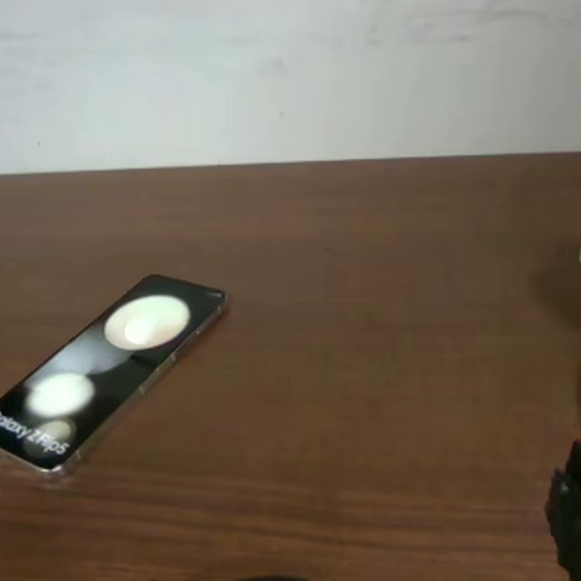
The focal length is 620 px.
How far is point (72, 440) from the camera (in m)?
0.32
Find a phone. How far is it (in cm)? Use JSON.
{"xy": [44, 422], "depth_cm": 33.4}
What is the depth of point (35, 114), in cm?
63.4
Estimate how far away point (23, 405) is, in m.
0.35
